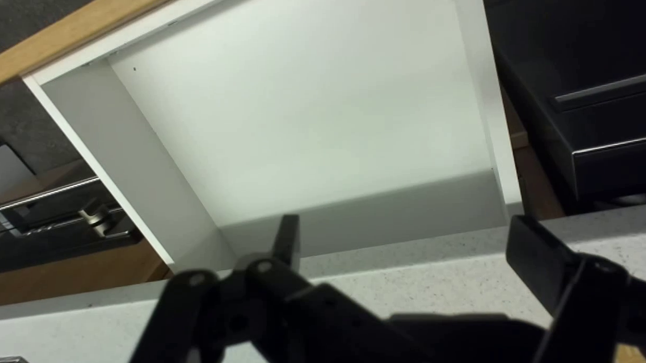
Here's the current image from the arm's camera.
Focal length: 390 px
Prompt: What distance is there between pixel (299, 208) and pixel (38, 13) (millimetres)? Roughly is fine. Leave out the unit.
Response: 1273

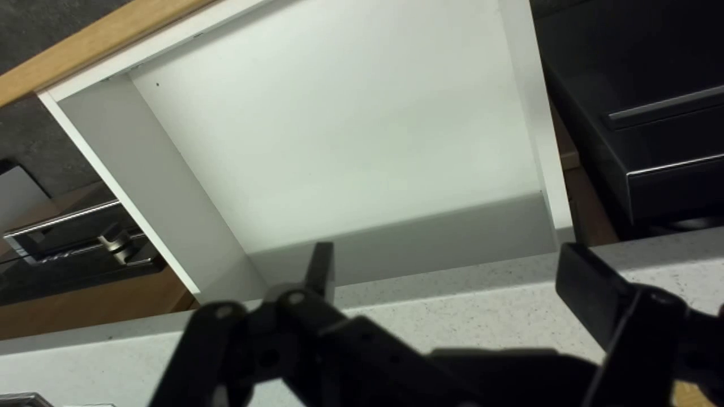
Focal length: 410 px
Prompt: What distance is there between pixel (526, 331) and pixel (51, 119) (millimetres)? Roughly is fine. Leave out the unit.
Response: 1709

